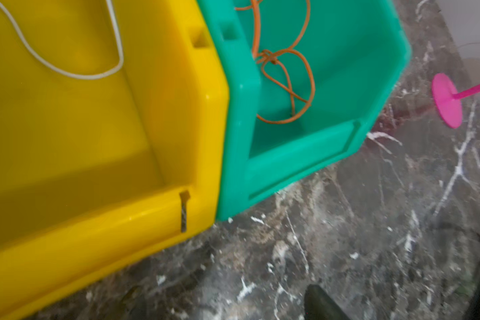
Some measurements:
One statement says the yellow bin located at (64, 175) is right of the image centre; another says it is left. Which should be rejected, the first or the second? the first
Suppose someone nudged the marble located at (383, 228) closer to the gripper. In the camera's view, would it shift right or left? left
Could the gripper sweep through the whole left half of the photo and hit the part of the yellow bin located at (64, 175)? yes
